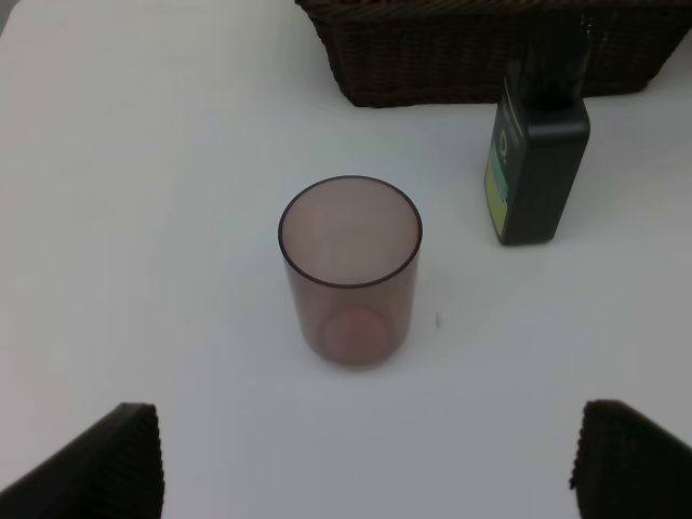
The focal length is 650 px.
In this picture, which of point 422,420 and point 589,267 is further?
point 589,267

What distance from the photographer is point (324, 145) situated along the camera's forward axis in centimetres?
49.6

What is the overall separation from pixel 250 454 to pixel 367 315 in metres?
0.101

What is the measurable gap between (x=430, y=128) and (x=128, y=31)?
10.99 inches

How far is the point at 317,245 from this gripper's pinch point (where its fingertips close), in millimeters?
234

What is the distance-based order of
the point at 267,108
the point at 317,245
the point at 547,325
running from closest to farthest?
the point at 317,245
the point at 547,325
the point at 267,108

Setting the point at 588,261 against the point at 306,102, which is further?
the point at 306,102

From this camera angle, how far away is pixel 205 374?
38.2 cm

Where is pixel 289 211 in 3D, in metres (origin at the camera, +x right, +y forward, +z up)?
(-0.032, 0.332, 0.026)

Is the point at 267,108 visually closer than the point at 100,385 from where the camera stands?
No

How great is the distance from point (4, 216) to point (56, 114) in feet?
0.345

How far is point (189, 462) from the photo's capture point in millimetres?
353

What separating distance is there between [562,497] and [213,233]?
10.51 inches

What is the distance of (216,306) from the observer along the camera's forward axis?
16.10 inches

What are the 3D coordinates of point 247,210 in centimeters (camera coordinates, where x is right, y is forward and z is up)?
(-7.3, 45.5, 3.7)

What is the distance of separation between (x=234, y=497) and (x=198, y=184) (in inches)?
8.78

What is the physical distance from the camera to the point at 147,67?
54.4cm

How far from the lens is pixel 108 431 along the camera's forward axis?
0.105 meters

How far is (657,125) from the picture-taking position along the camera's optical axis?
51.4 centimetres

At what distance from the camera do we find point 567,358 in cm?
39.5

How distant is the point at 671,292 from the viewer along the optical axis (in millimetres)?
424

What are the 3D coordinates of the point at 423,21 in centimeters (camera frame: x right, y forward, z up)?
(4.8, 44.8, 16.5)

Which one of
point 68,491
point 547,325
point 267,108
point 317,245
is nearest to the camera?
point 68,491

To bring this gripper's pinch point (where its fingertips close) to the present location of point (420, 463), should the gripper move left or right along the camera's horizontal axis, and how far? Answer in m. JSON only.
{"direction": "right", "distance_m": 0.033}

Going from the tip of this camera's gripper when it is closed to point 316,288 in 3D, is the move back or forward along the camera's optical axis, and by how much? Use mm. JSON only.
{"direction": "forward", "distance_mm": 191}

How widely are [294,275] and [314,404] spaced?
0.093 m

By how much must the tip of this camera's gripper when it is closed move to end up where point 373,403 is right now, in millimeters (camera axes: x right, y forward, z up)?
(9, 253, -50)
